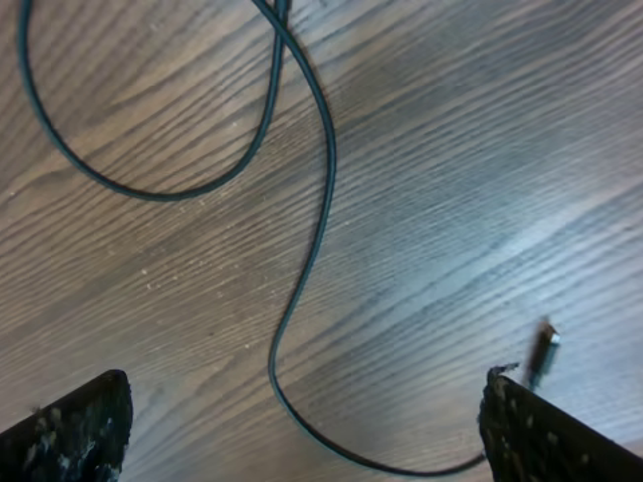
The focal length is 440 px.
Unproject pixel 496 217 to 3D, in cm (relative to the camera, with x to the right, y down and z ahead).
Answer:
(8.9, -1.2, 22.4)

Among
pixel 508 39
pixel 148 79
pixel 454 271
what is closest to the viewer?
pixel 508 39

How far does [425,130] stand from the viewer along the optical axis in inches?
8.15

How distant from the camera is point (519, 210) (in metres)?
0.220

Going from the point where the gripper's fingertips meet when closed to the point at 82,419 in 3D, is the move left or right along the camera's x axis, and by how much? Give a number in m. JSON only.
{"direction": "left", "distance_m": 0.039}

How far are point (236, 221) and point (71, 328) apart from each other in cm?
15.5

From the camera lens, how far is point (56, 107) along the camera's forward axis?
0.725 ft

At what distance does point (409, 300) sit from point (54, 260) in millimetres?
221

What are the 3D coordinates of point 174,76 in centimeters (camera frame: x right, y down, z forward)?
(-7.1, -7.9, 20.8)

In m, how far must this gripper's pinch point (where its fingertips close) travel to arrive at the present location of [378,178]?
0.145

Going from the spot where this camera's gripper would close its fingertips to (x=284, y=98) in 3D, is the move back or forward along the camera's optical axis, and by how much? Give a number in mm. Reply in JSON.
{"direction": "forward", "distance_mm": 112}

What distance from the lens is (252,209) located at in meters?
0.237

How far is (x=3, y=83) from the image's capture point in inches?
8.58

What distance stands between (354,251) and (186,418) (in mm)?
195

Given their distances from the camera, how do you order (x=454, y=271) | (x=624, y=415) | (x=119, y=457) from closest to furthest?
1. (x=119, y=457)
2. (x=454, y=271)
3. (x=624, y=415)

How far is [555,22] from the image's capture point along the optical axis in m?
0.180

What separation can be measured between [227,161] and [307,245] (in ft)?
0.207

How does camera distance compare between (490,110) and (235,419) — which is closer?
(490,110)

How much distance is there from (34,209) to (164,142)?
9.9 centimetres

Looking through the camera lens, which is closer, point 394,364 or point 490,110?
point 490,110

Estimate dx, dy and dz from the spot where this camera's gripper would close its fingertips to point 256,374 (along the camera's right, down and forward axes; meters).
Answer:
(-0.041, 0.057, 0.200)

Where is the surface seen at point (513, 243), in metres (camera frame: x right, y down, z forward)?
(0.100, 0.001, 0.229)

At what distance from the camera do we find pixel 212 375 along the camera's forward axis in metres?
0.300

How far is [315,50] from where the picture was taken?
0.196m

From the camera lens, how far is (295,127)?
21.3 centimetres

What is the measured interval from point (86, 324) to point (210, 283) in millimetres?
103
